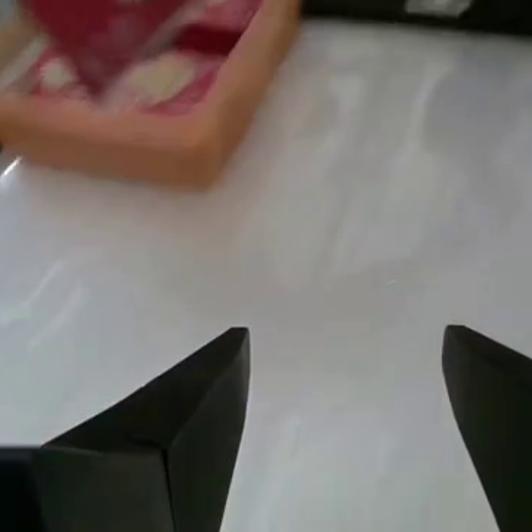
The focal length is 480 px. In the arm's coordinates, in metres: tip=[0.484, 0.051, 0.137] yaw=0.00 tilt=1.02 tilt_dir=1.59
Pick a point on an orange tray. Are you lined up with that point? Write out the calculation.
Orange tray: pixel (163, 148)
Where the gripper would land if it went straight down: (340, 500)
Offset right in the image ≈ -0.101 m
Offset up in the image ≈ 0.192 m
Image right, in the arm's axes = (cos(yaw), sin(yaw)) = (cos(0.00), sin(0.00)) = (1.000, 0.000)
Image up, in the arm's axes = (-sin(yaw), cos(yaw)) = (0.000, 1.000)
Move = offset right × image right + offset up × image up = -0.101 × (1.000, 0.000) + 0.192 × (0.000, 1.000) = (-0.101, 0.192) m
Goal = tip + move = (0.484, 0.051) + (-0.101, 0.192) = (0.383, 0.243) m
Distance to move = √((-0.101)² + 0.192²) = 0.217 m
Lined up (within 0.02 m)? 0.217 ≥ 0.02, so no
